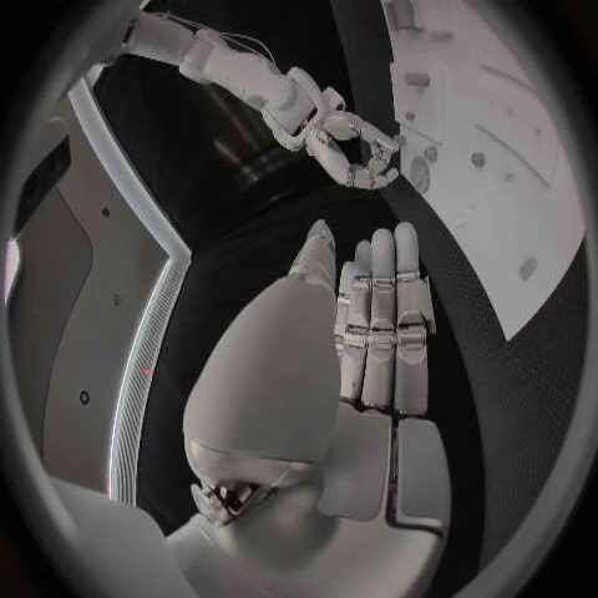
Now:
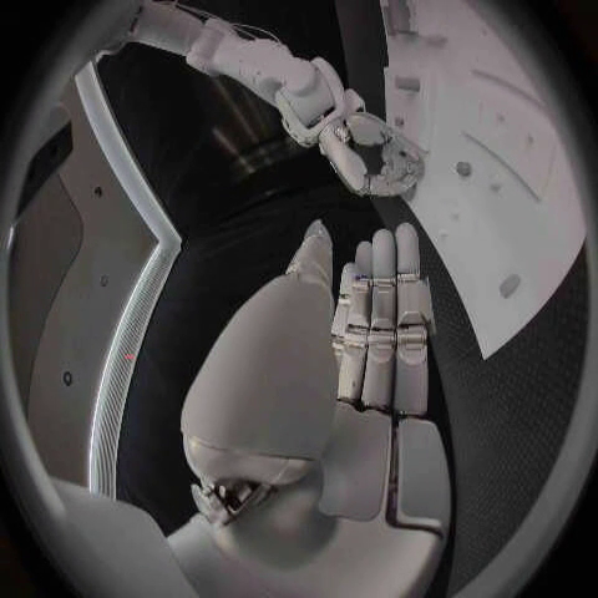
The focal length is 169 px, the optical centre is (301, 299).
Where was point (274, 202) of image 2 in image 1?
[281, 207]
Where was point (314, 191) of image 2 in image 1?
[320, 192]
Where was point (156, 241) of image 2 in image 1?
[166, 256]
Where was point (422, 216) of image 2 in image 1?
[437, 207]
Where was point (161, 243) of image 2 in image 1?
[171, 258]
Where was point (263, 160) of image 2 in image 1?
[265, 167]
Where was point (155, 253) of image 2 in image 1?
[166, 268]
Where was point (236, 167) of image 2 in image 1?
[239, 177]
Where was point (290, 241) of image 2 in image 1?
[301, 244]
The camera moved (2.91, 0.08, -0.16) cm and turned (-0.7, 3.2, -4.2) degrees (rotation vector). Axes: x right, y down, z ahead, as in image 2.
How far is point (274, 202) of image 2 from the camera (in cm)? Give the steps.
Match in image 1: (281, 207)
Lens distortion: too large to triangulate
Estimated depth ≈ 135.2 cm
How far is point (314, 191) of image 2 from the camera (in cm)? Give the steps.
Match in image 1: (320, 192)
Lens distortion: too large to triangulate
Estimated depth ≈ 129.2 cm
